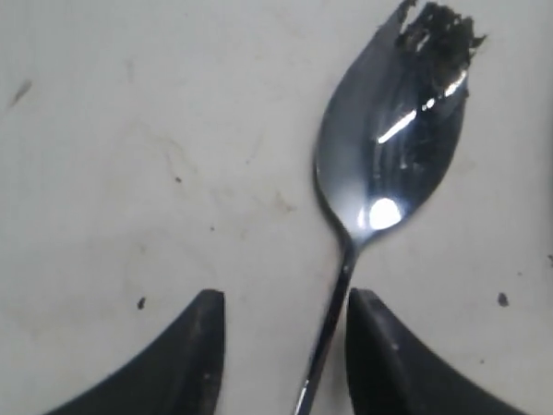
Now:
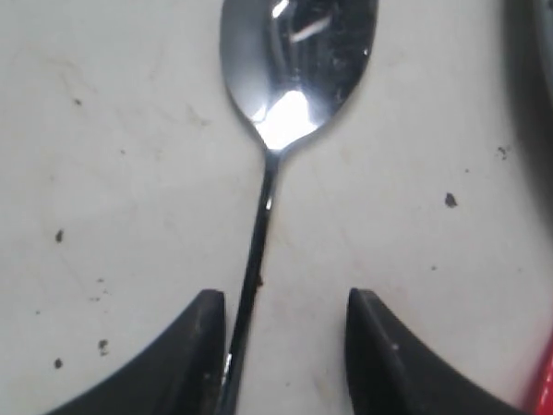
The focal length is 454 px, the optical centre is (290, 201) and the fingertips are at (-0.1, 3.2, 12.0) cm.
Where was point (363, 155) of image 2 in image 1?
[429, 252]
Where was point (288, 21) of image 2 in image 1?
[378, 127]
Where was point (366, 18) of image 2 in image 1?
[449, 134]
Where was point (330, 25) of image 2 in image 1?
[413, 133]
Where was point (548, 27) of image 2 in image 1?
out of view
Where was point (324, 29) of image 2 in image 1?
[410, 138]
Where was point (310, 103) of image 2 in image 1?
[390, 201]
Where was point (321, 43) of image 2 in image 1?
[404, 149]
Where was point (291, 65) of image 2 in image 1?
[374, 164]
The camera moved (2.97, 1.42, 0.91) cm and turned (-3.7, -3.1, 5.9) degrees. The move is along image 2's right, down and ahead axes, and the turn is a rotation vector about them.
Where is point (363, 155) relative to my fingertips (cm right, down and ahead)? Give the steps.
Same point in image 1: (429, 252)
Lens distortion: small
With the camera's turn undone = (429, 252) rotated by (3.7, 3.1, -5.9) degrees = (459, 207)
Shift in x = 459 − 363 = 96 px
Pixels from centre = 459 − 290 = 169 px
Depth = (focal length × move right − pixels from centre × move ahead) / shift = (454 × 2.97 − 169 × 0.91) / 96 = (1348.38 − 153.79) / 96 = 1194.59 / 96 = 12.4 cm
Right of the camera = (x − centre x) × depth / focal length = (363 − 290) × 12.4 / 454 = 2.0 cm
Down from the camera = (y − centre y) × depth / focal length = (155 − 201) × 12.4 / 454 = -1.3 cm
Offset = (right, down, depth) − fingertips = (2.0, -1.3, 12.4) − (-0.1, 3.2, 12.0) = (2.1, -4.5, 0.4) cm
Would closing now pinch that exact spot? no
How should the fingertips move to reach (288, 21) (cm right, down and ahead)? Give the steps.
Same point in image 1: (378, 127)
Lens distortion: small
With the camera's turn undone = (378, 127) rotated by (3.7, 3.1, -5.9) degrees = (395, 85)
Shift in x = 395 − 288 = 107 px
Pixels from centre = 395 − 290 = 105 px
Depth = (focal length × move right − pixels from centre × move ahead) / shift = (454 × 2.97 − 105 × 0.91) / 107 = (1348.38 − 95.55) / 107 = 1252.83 / 107 = 11.7 cm
Right of the camera = (x − centre x) × depth / focal length = (288 − 290) × 11.7 / 454 = -0.1 cm
Down from the camera = (y − centre y) × depth / focal length = (21 − 201) × 11.7 / 454 = -4.6 cm
Offset = (right, down, depth) − fingertips = (-0.1, -4.6, 11.7) − (-0.1, 3.2, 12.0) = (0.0, -7.8, -0.3) cm
Would closing now pinch that exact spot? no
